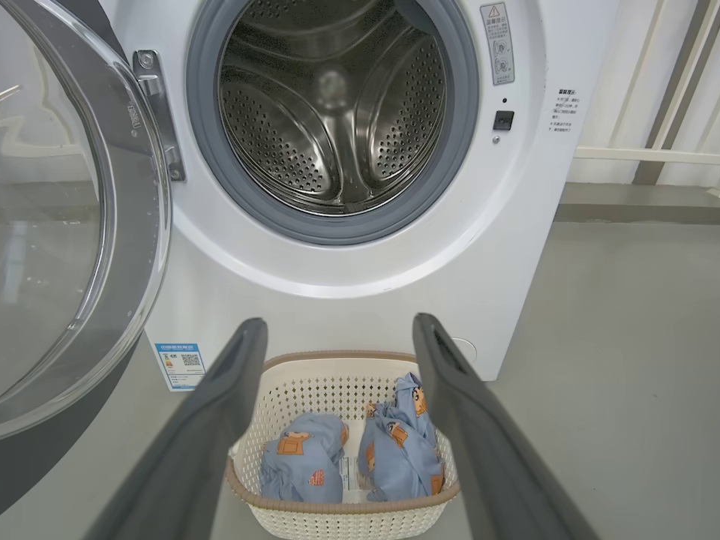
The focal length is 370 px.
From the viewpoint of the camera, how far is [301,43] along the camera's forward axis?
0.608 m

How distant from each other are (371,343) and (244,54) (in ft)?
1.799

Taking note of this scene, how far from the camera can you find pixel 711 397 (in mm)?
656

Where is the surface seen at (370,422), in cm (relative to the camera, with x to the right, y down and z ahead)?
(1.7, 23.1, 55.9)

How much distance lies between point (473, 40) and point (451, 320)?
1.210 feet

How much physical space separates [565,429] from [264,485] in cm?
47.0

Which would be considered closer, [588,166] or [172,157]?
[172,157]

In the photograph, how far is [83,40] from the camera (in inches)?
8.46

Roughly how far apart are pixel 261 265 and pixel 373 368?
224mm

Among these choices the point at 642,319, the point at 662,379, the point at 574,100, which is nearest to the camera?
the point at 574,100

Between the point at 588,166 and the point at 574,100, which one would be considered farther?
the point at 588,166

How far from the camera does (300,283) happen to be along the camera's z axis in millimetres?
521

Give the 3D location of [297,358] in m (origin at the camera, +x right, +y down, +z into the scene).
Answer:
(-0.090, 0.130, 0.534)

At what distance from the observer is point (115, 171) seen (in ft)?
0.906

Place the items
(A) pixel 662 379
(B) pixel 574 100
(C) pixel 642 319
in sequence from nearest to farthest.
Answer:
(B) pixel 574 100
(A) pixel 662 379
(C) pixel 642 319

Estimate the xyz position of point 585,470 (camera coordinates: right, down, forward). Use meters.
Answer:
(0.327, 0.292, 0.536)

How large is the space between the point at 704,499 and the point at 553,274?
1.939ft

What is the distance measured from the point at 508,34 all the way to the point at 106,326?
1.505 ft

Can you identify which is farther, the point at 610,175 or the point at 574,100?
the point at 610,175

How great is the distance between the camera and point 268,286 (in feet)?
1.646

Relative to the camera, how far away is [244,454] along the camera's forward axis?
1.434ft

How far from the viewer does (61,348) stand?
0.844 ft

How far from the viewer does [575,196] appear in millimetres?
1327
